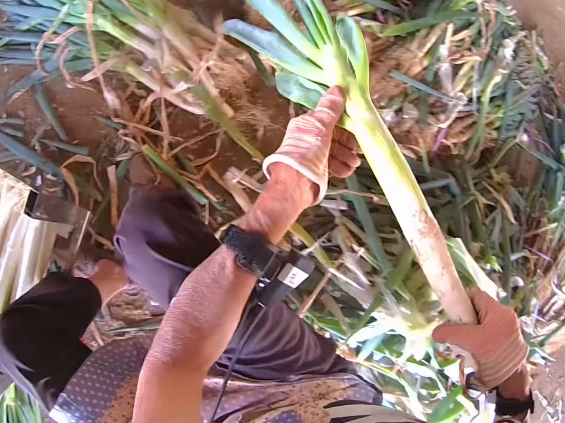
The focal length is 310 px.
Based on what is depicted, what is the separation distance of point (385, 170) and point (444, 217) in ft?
2.042

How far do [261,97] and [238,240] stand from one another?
1.882ft

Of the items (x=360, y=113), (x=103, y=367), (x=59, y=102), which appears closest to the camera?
(x=360, y=113)

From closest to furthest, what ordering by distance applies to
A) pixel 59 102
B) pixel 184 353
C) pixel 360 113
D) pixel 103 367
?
pixel 184 353 < pixel 360 113 < pixel 103 367 < pixel 59 102

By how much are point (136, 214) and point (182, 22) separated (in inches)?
23.87

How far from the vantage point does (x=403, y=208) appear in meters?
0.277

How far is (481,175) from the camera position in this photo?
949 millimetres

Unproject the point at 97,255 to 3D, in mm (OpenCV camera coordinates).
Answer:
(-425, 106, 609)

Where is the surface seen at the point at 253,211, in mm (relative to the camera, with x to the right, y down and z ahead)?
(-27, 0, 293)

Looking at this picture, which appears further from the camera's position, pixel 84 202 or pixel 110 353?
pixel 84 202

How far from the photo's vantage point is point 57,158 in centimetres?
63.4

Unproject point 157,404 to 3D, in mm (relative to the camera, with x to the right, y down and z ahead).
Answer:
(-119, 179, 228)

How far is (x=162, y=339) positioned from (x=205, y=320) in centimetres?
4.7

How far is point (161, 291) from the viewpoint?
0.305 metres

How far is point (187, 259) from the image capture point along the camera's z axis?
318 mm

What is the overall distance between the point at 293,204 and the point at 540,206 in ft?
4.812

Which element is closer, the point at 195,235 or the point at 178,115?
the point at 195,235

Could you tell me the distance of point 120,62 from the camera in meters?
0.629

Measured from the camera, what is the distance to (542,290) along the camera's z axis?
1.056m

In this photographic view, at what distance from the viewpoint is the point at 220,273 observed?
0.911 feet

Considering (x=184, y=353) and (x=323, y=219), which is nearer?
(x=184, y=353)

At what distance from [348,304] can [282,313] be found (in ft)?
1.467

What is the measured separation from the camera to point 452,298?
0.868ft
